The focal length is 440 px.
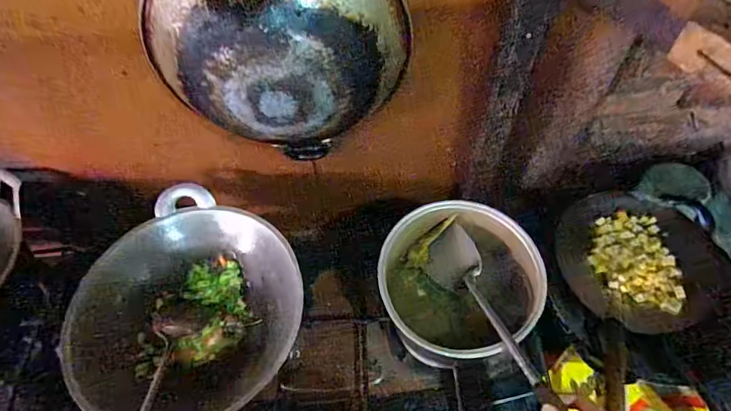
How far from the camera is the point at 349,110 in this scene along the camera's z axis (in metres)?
0.62

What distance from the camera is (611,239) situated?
2.622 feet

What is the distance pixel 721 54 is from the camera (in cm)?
34.5

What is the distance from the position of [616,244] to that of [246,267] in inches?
25.93

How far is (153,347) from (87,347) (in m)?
0.10

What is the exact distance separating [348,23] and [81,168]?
58.1 cm

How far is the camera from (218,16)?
48.4 cm

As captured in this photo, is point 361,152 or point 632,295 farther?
point 361,152

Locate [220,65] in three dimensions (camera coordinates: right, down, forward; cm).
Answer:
(-17.0, -16.5, 51.5)

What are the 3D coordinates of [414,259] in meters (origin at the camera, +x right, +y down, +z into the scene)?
(0.082, 0.090, 0.728)

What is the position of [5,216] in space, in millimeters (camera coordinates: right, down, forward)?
(-645, 20, 785)

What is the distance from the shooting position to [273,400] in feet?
2.27

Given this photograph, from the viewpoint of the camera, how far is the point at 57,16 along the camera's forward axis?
1.840ft

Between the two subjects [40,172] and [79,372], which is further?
[40,172]

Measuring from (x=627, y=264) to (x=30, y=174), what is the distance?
1068mm

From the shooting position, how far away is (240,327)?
729 millimetres

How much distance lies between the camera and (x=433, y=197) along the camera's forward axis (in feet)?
3.09

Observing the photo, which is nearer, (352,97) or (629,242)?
(352,97)

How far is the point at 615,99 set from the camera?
2.573ft

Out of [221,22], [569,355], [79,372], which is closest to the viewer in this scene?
[221,22]

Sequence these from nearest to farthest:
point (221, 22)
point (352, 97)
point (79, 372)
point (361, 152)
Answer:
point (221, 22) → point (352, 97) → point (79, 372) → point (361, 152)

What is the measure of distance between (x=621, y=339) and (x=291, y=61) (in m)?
0.63

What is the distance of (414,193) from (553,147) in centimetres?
29.1
